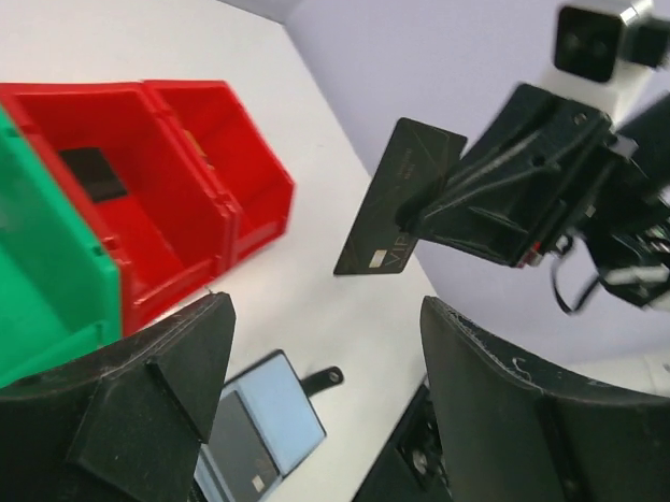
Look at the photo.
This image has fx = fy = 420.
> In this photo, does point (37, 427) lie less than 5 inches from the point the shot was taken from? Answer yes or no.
Yes.
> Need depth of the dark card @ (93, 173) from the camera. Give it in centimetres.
36.4 centimetres.
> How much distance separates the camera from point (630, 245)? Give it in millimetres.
301 millimetres.
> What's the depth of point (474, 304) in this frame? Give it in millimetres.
848 millimetres.
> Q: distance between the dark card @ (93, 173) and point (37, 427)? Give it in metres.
0.366 metres.
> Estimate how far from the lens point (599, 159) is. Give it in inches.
9.2 inches.
